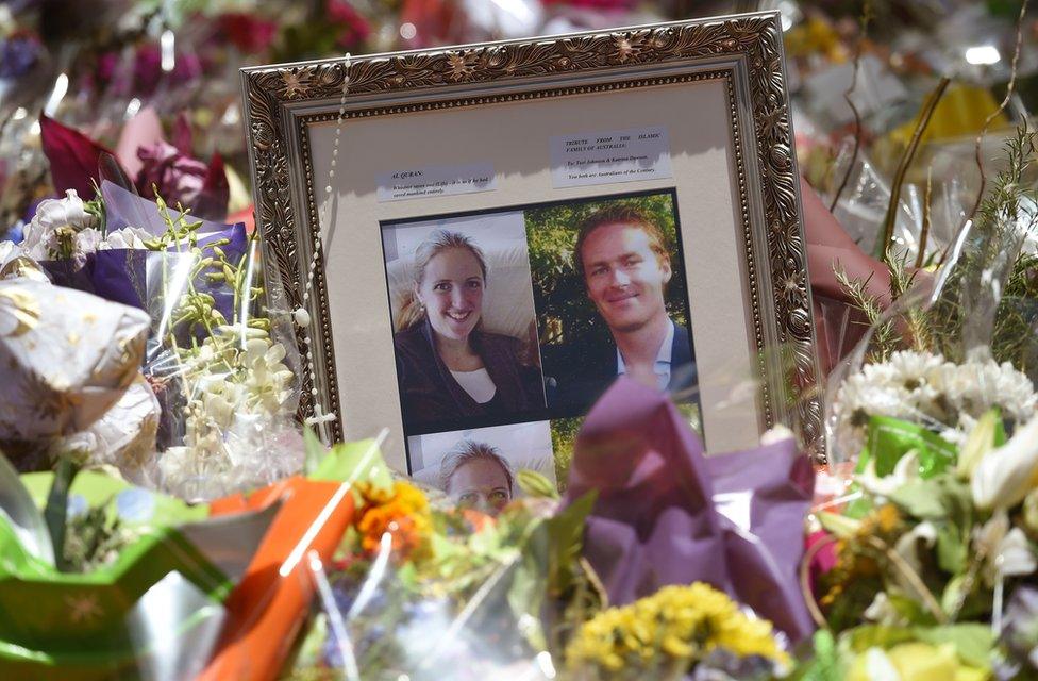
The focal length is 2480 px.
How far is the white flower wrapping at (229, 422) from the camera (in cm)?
162.7
